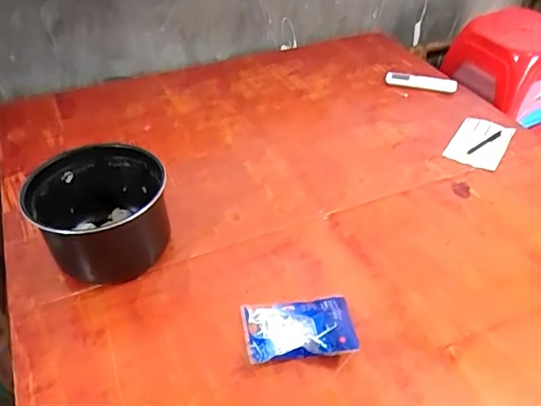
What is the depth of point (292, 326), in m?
0.76
